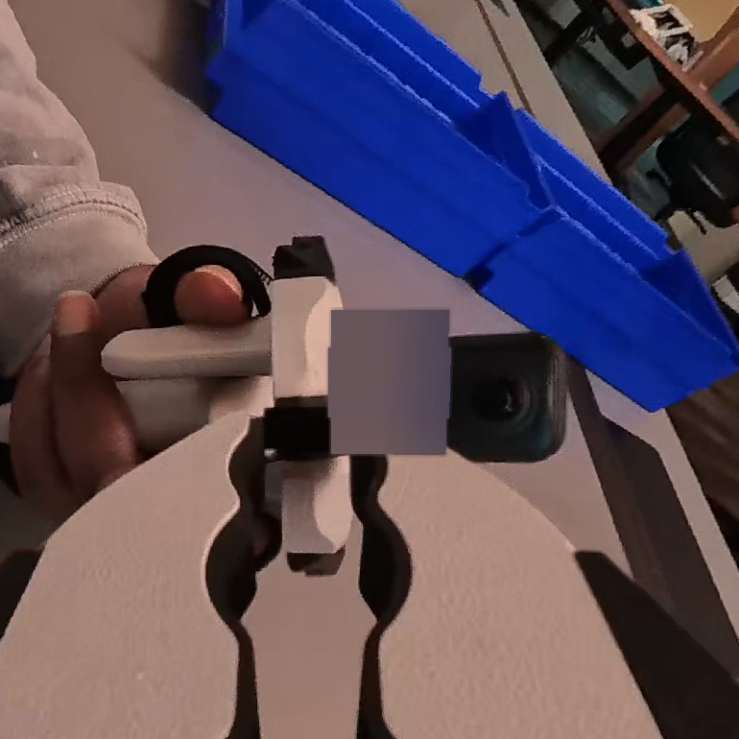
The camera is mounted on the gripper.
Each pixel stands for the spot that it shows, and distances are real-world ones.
**Between the spot at pixel [69, 163] and the spot at pixel [108, 59], what's the distance? Tell me briefly.**
Straight line: 27.7 cm.

**The spot at pixel [615, 333] — depth? Tell me briefly.**
About 77.4 cm from the camera.

**Tell me how far into the scene the spot at pixel [108, 59] sits, measured from the camera. Answer in a sentence.**
The spot at pixel [108, 59] sits about 56.0 cm away.

**Where along the depth axis is the spot at pixel [69, 163], counting from the camera? Tell me briefly.**
Estimated at 32.3 cm.

**Depth ordering question: the spot at pixel [54, 506] in front of the spot at pixel [464, 686] relative to the camera? (Y/N)**
N

**Can you tell if the spot at pixel [701, 192] is more than 300 cm away from the camera? (Y/N)**
Y

**Estimate depth: the spot at pixel [40, 282]. Tell me briefly.**
Estimated at 28.9 cm.

